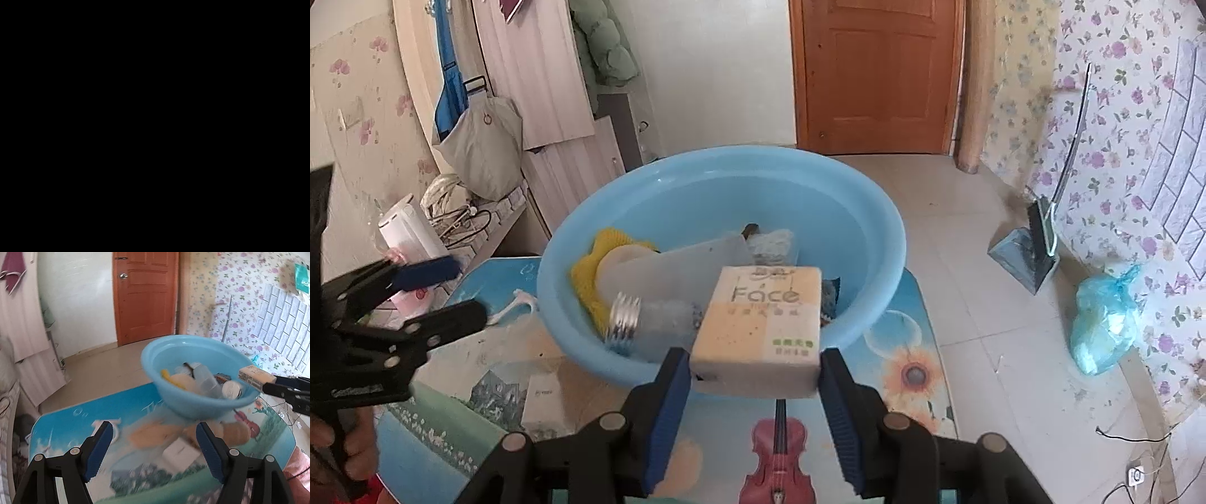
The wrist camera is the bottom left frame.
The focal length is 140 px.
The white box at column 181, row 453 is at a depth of 0.17 m.
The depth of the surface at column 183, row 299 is 1.56 m.
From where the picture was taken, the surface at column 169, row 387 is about 0.18 m away.
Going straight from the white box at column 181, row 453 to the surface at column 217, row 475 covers 0.12 m.
